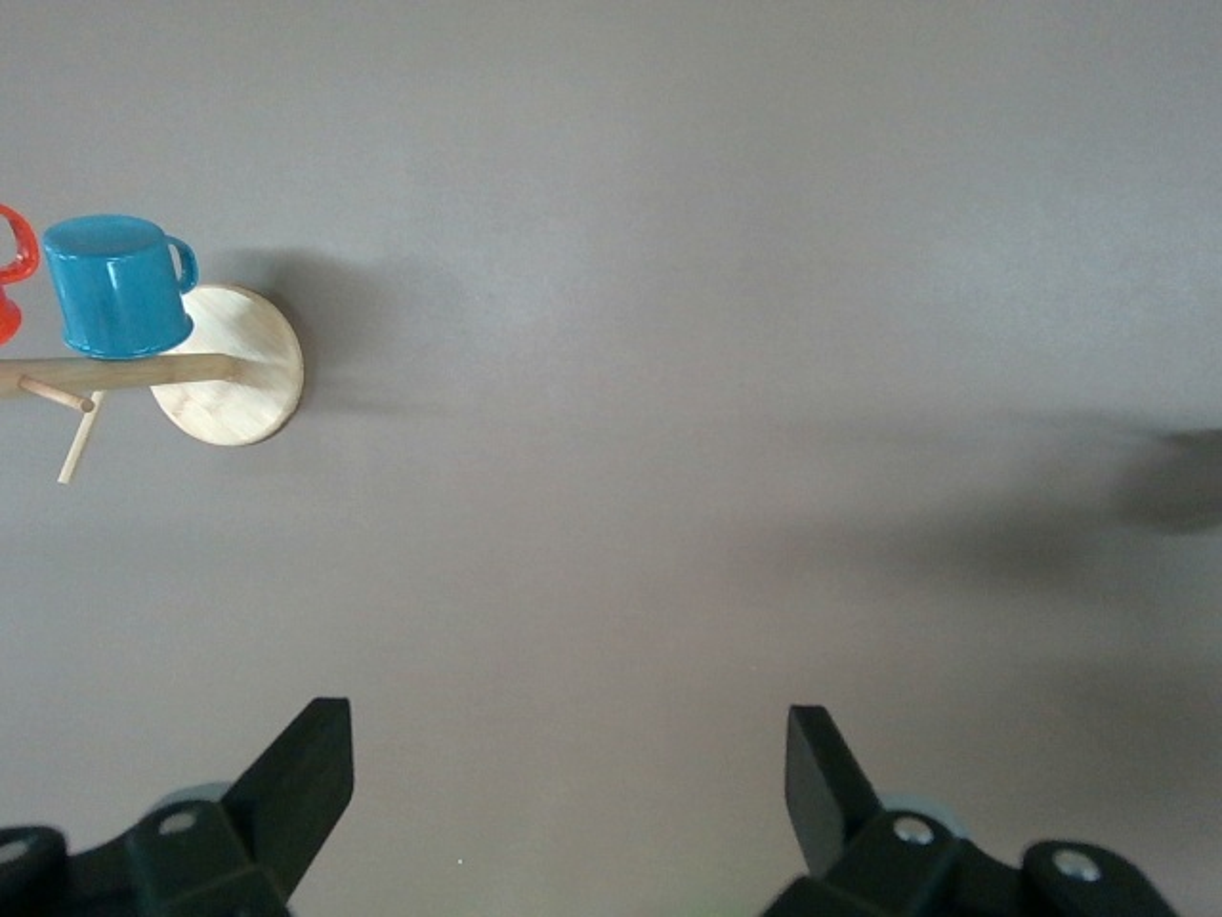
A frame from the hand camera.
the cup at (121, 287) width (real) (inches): 3.5
